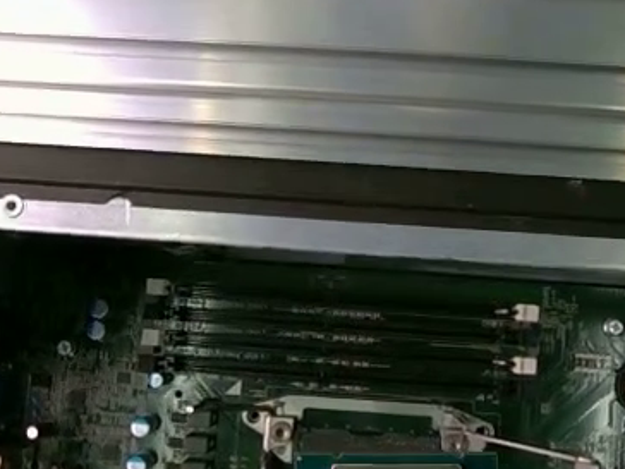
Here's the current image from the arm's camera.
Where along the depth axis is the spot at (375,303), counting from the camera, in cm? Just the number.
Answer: 28.3
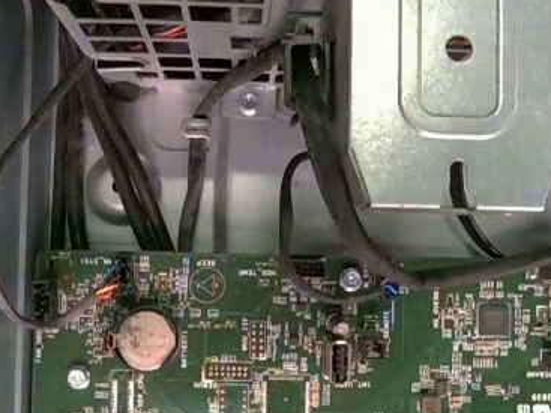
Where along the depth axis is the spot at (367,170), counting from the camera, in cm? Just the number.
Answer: 13.1
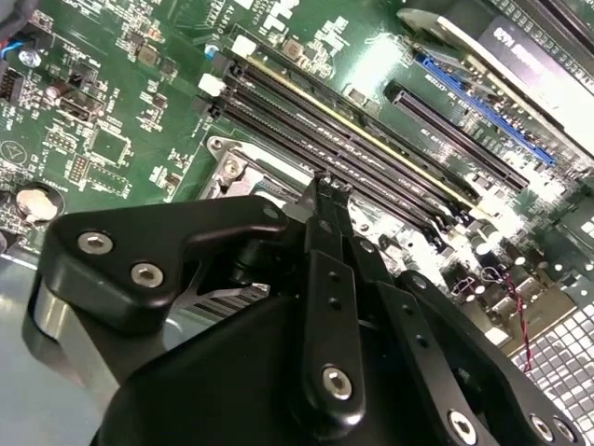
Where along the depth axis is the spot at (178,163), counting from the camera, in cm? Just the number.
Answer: 18.9
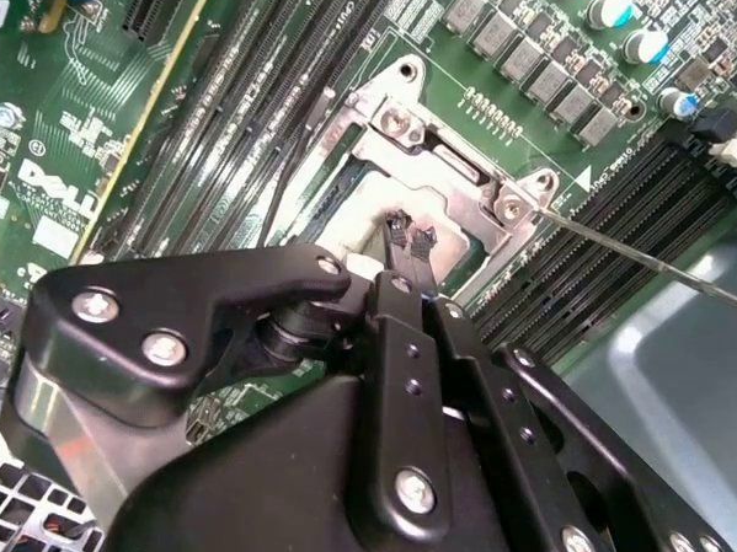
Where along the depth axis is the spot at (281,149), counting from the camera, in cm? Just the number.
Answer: 15.1
